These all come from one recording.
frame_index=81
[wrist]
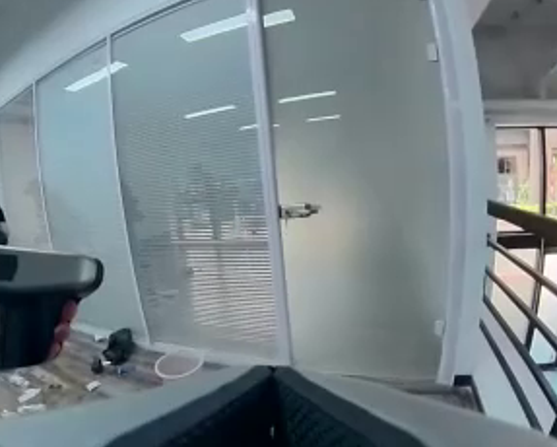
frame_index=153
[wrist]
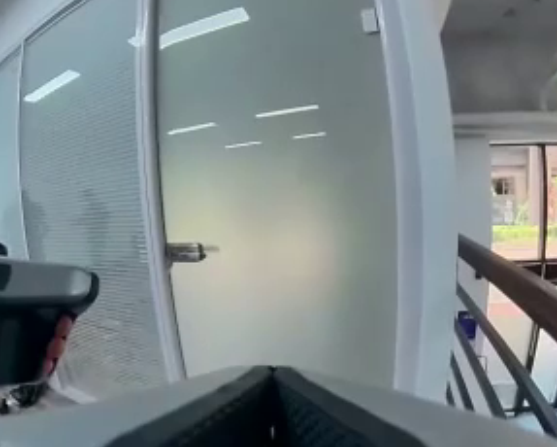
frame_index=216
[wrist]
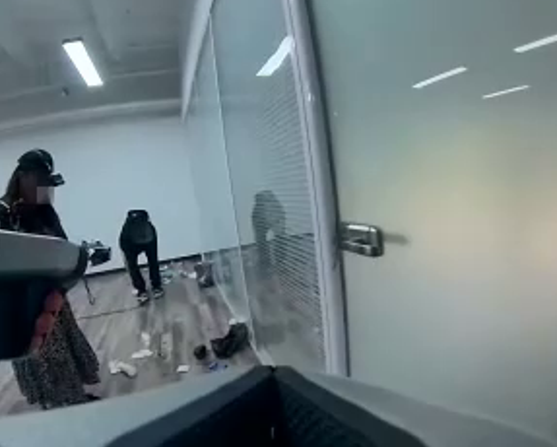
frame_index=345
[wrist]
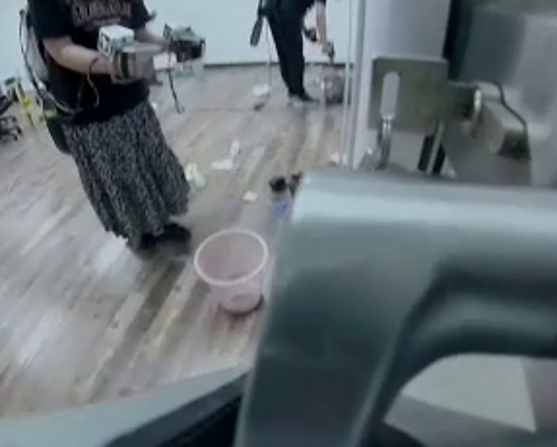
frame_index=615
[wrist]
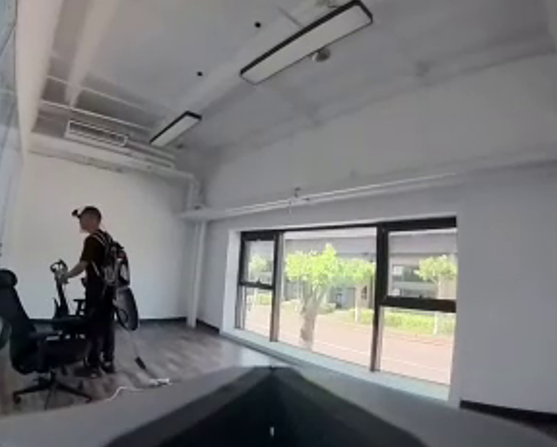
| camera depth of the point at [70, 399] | 1.9 m |
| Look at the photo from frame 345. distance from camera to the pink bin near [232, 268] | 1.3 m |
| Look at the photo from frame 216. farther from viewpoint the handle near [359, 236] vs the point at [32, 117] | the point at [32, 117] |
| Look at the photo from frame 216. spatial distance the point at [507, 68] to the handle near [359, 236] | 0.5 m |
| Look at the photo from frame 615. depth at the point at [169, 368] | 3.0 m |
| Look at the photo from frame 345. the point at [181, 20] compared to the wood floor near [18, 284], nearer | the wood floor near [18, 284] |
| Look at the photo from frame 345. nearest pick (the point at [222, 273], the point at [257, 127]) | the point at [222, 273] |
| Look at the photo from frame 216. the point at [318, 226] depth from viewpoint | 0.8 m |
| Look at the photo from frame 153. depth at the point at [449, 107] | 0.7 m |
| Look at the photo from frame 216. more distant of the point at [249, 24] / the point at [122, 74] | the point at [122, 74] |
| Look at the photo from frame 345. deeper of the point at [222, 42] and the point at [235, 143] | the point at [222, 42] |
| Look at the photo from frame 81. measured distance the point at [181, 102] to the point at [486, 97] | 3.7 m |
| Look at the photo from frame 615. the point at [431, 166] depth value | 2.6 m |
